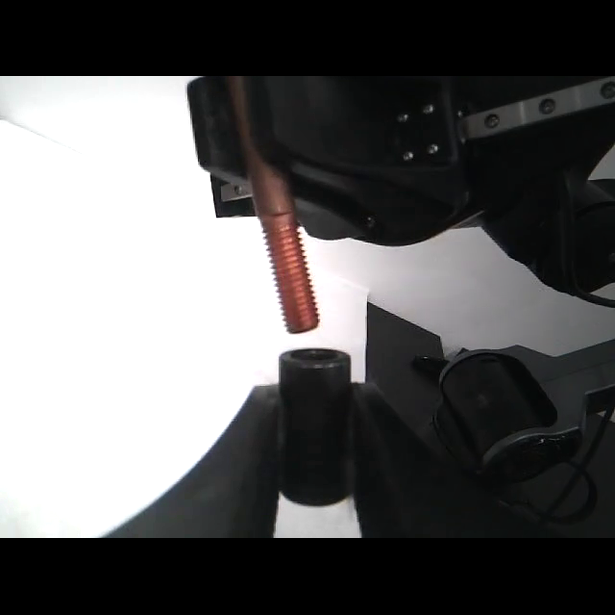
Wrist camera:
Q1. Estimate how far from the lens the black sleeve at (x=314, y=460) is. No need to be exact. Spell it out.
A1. eleven centimetres

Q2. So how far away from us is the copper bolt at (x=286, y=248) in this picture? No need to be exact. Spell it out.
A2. twelve centimetres

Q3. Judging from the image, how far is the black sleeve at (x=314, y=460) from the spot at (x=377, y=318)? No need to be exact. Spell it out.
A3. sixty centimetres

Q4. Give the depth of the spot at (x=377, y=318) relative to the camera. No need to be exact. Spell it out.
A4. seventy centimetres

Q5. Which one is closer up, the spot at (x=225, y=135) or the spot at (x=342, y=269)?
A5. the spot at (x=225, y=135)

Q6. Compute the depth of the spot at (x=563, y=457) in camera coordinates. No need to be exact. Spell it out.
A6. thirty-six centimetres

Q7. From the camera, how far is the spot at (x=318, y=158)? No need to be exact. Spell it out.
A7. twelve centimetres

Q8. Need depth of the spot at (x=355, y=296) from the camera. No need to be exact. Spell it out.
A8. seventy-one centimetres

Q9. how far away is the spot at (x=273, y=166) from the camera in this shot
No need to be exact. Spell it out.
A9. twelve centimetres

